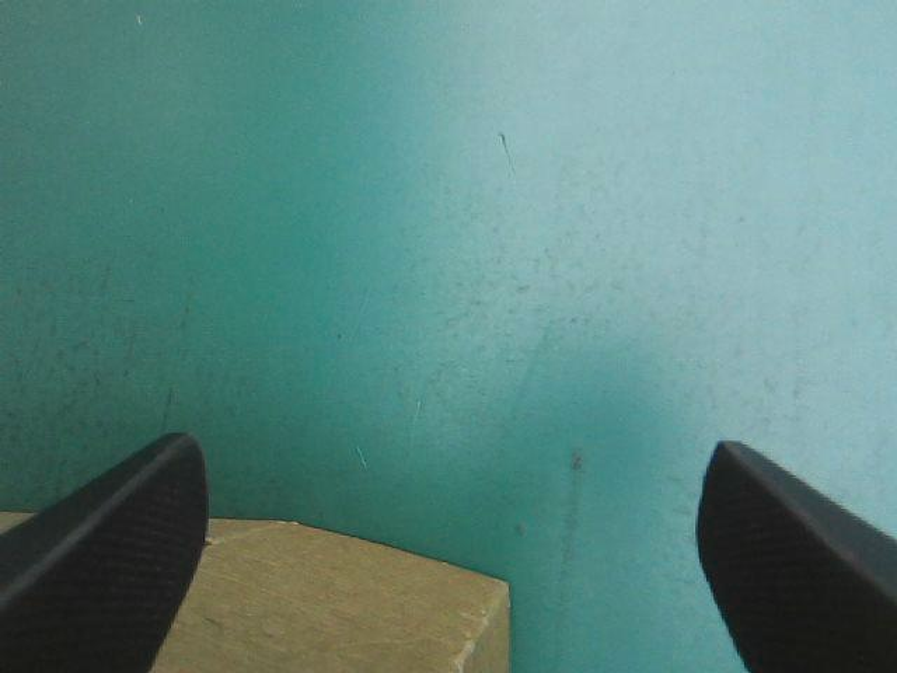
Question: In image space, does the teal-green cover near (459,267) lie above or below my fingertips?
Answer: Above.

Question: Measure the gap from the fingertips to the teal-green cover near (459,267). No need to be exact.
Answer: 19 cm.

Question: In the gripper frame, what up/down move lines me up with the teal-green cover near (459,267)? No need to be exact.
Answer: Down 2 cm.

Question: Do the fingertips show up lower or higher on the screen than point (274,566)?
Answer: Higher.

